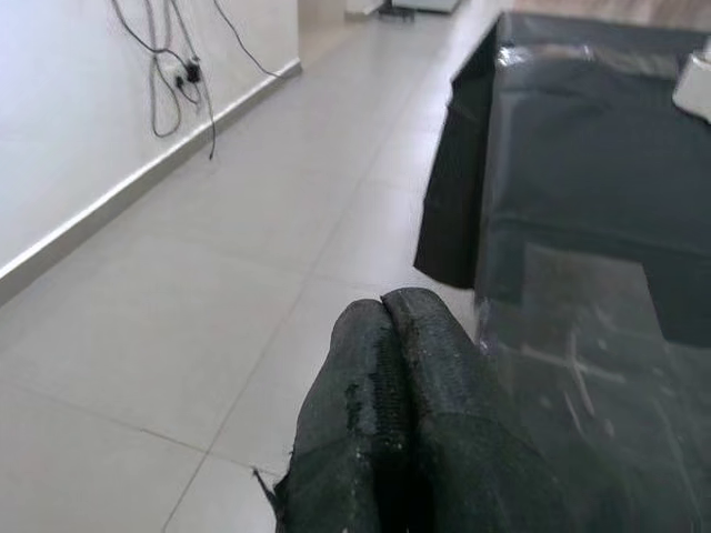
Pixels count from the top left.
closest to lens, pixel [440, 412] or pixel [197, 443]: pixel [440, 412]
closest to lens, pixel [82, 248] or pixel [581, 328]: pixel [581, 328]
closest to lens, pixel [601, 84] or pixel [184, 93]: pixel [601, 84]
